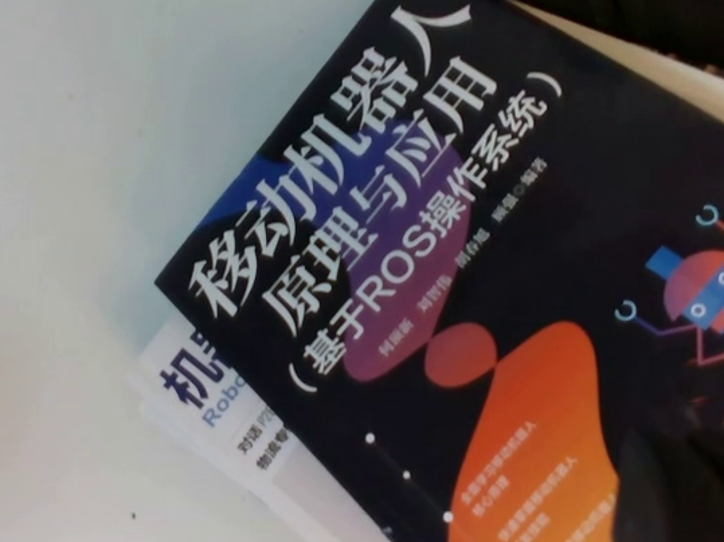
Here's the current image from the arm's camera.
[request] Is the spot at <202, 55> set back farther from the camera than the spot at <305, 262>? True or false?
[reply] true
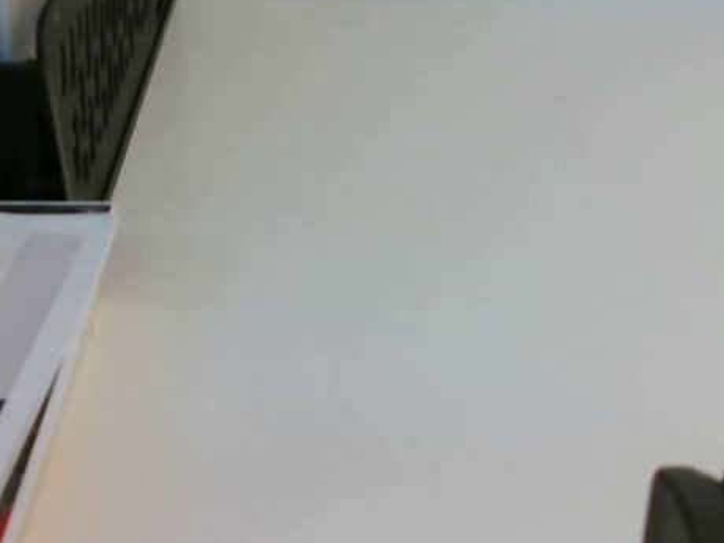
[request] Is the spot at <628, 493> set back farther from the camera than the spot at <137, 155>? True or false?
[reply] false
